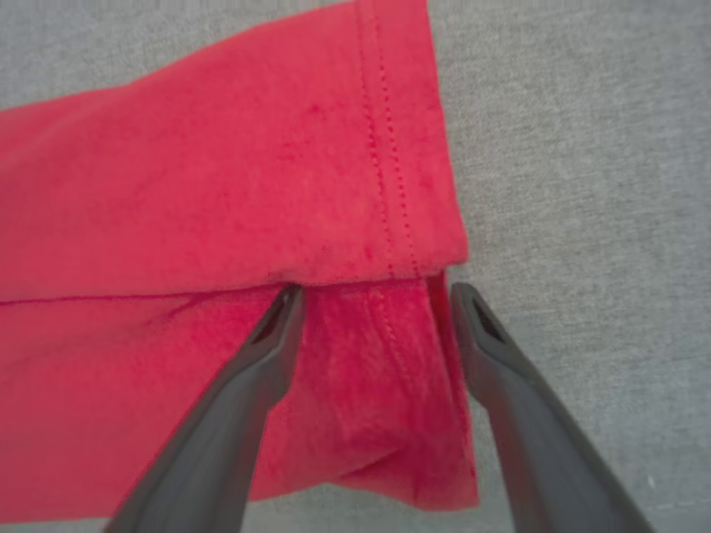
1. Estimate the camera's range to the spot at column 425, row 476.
It's 105 mm away.
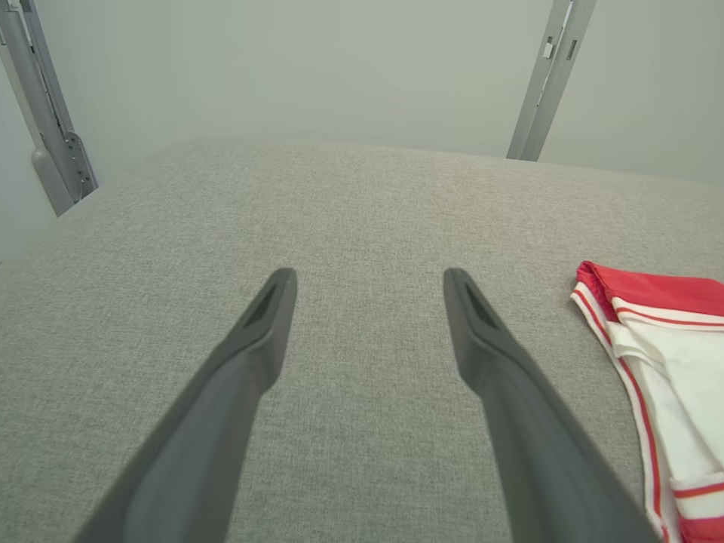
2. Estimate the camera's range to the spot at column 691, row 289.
It's 261 mm away.
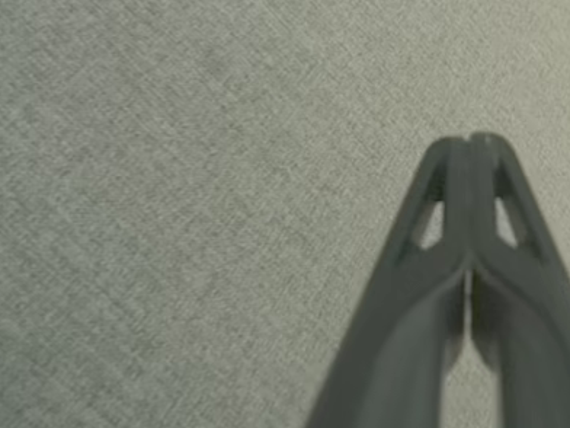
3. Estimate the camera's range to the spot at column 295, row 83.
It's 221 mm away.
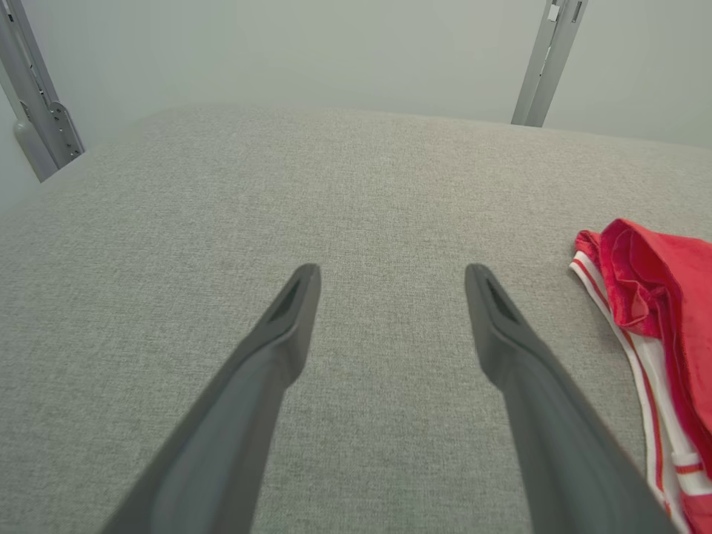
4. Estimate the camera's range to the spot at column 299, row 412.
It's 174 mm away.
